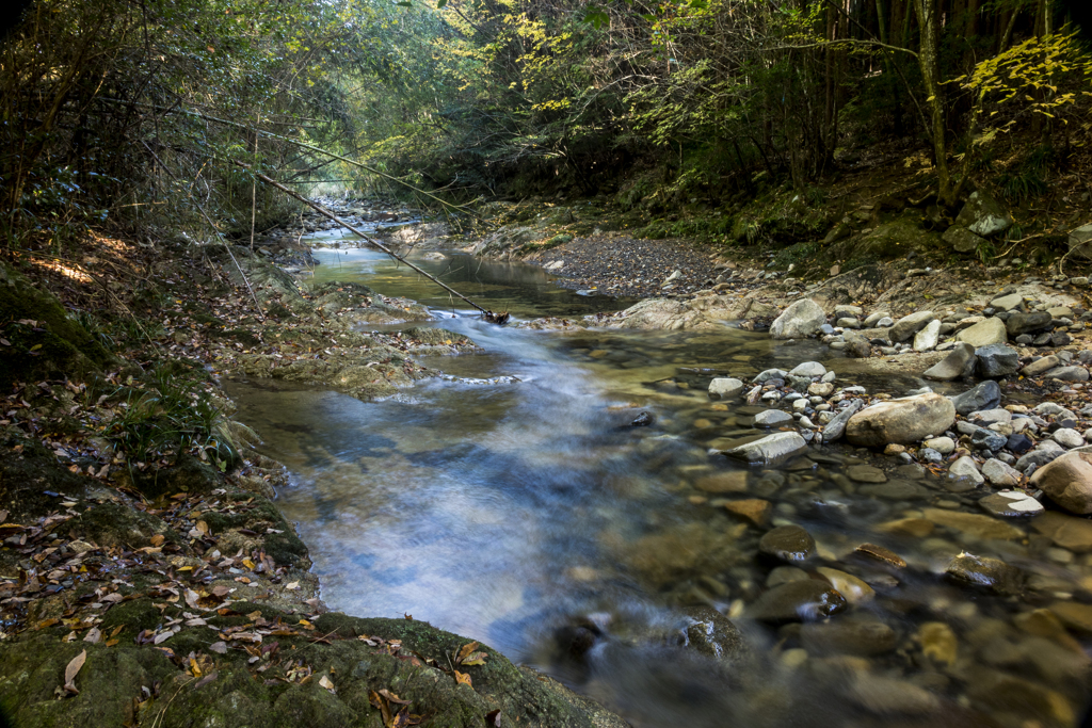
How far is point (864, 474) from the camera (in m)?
5.188
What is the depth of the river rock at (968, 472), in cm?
495.7
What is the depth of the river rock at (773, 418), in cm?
632.8
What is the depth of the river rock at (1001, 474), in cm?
482.4
